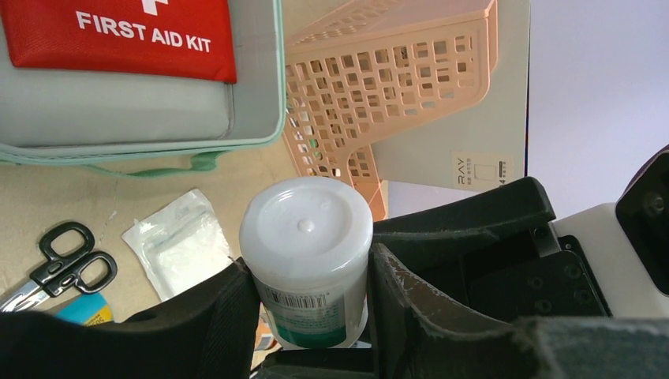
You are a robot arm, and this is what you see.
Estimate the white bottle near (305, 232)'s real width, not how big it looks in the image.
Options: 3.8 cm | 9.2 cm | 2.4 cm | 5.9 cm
3.8 cm
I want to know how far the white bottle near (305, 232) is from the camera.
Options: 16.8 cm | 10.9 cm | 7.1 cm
10.9 cm
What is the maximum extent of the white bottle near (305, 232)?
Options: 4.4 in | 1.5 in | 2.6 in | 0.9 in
2.6 in
